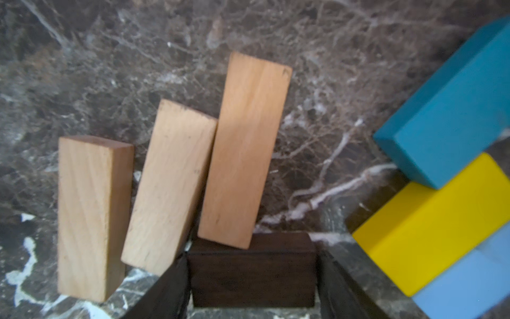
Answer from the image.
the bare wood block at (245, 149) how wide
Give it in centimeters. -> 2.5cm
I need the length of the bare wood block at (245, 149). Give it in centimeters. -> 7.4cm
Give me the direct distance from the bare wood block at (245, 149) to the dark brown block at (248, 284). Give it in centimeters. -> 5.9cm
What is the distance between the camera and the teal block at (452, 110)? Give it in centimeters. -> 6.8cm
